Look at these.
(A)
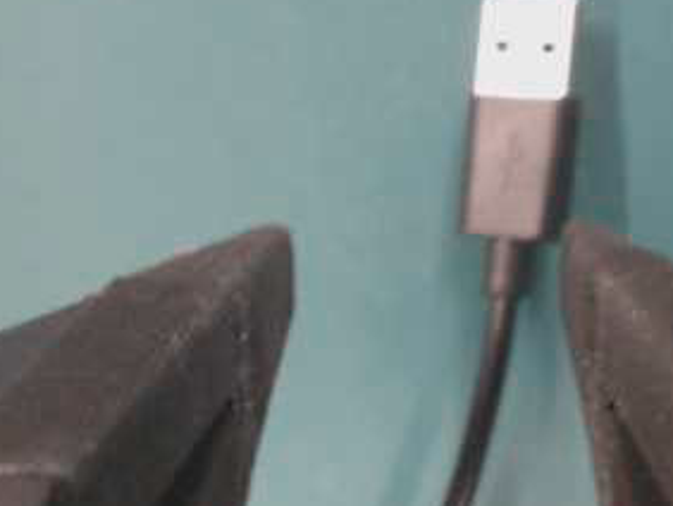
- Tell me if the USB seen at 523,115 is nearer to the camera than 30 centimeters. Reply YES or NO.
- YES
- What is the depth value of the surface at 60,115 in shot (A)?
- approximately 19.7 centimeters
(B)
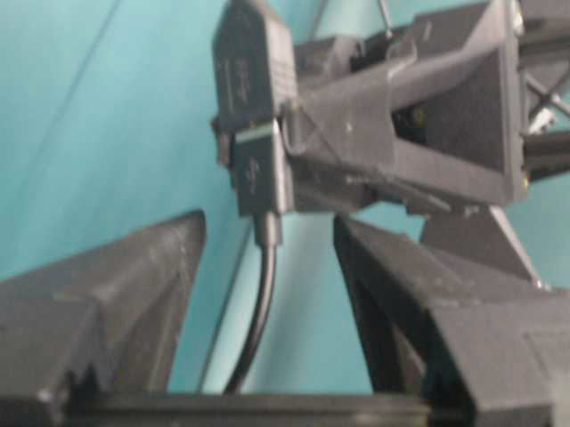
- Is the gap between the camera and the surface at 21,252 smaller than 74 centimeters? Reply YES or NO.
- YES
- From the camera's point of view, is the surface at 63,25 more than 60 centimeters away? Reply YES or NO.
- NO
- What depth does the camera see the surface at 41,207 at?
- approximately 30.9 centimeters
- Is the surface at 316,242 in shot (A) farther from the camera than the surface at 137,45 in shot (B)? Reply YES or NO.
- NO
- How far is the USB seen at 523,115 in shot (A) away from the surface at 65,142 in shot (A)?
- approximately 5.8 centimeters
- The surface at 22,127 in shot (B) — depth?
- approximately 28.7 centimeters
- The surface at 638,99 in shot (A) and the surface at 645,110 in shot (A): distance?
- approximately 0.2 centimeters
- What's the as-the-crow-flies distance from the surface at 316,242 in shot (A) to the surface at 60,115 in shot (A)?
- approximately 3.6 centimeters
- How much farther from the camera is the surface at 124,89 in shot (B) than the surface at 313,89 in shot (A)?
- 17.4 centimeters
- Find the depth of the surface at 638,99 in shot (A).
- approximately 19.3 centimeters
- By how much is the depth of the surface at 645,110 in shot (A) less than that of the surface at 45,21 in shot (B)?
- 9.8 centimeters
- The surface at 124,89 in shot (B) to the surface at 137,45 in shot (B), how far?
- approximately 3.1 centimeters
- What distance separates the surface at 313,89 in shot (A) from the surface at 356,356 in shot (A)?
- approximately 3.4 centimeters
